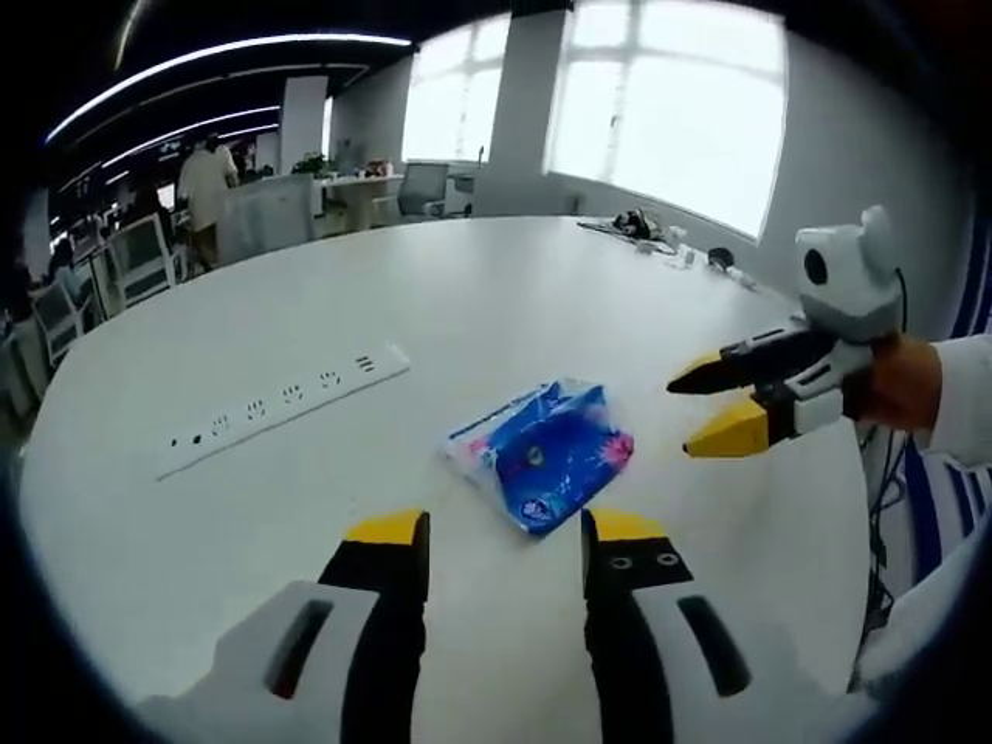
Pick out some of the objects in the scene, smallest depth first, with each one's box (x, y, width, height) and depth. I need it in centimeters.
blue plastic package: [443, 380, 191, 155], 24.1 cm
white power strip: [157, 344, 252, 136], 29.5 cm
green potted plant: [291, 152, 41, 26], 232.2 cm
office chair: [372, 163, 78, 62], 247.2 cm

